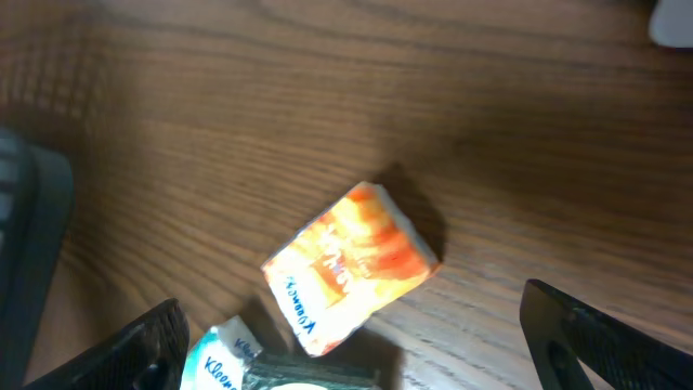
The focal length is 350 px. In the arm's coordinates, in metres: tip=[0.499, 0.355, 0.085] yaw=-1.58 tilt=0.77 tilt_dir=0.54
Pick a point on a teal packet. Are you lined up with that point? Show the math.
Teal packet: pixel (227, 348)
Spot straight below the gripper: (423, 298)
Gap right in the picture ≈ -0.099 m
Gap up in the picture ≈ -0.029 m
Picture right, in the arm's axes = (cos(yaw), sin(yaw)) = (cos(-1.58), sin(-1.58)) = (-0.009, -1.000)
Picture up, in the arm's axes = (-sin(yaw), cos(yaw)) = (1.000, -0.009)
Move = gap right × picture right + gap up × picture up = -0.099 × (-0.009, -1.000) + (-0.029) × (1.000, -0.009) = (-0.028, 0.099) m
Target = tip + move = (0.499, 0.355) + (-0.028, 0.099) = (0.471, 0.454) m
Distance to move = √((-0.028)² + 0.099²) = 0.103 m
Lined up (within 0.02 m)? 0.103 ≥ 0.02, so no
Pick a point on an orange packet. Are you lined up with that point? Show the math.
Orange packet: pixel (357, 259)
Spot straight below the gripper: (423, 298)
Gap right in the picture ≈ -0.020 m
Gap up in the picture ≈ 0.018 m
Picture right, in the arm's axes = (cos(yaw), sin(yaw)) = (cos(-1.58), sin(-1.58)) = (-0.009, -1.000)
Picture up, in the arm's axes = (-sin(yaw), cos(yaw)) = (1.000, -0.009)
Move = gap right × picture right + gap up × picture up = -0.020 × (-0.009, -1.000) + 0.018 × (1.000, -0.009) = (0.018, 0.020) m
Target = tip + move = (0.499, 0.355) + (0.018, 0.020) = (0.517, 0.375) m
Distance to move = √(0.018² + 0.020²) = 0.027 m
Lined up (within 0.02 m)? 0.027 ≥ 0.02, so no
